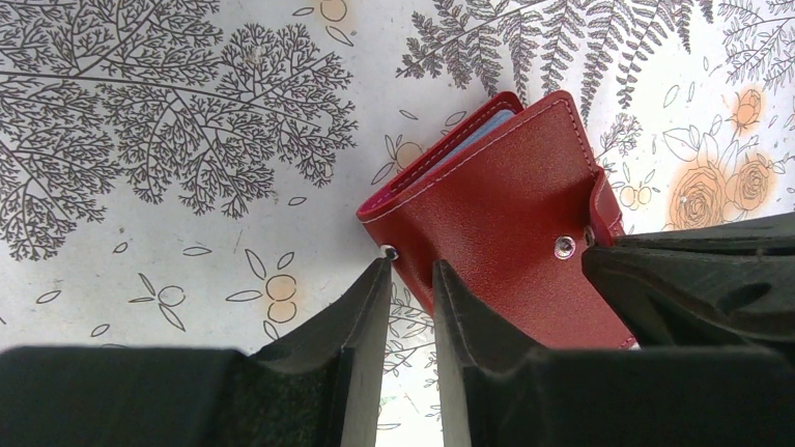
1. The wallet: how far in front of the fingers, along the direction the hand points? In inches, please.
0.6 inches
2. am I lined up on the wallet to within 2 inches
Write 1 for yes and 0 for no.
1
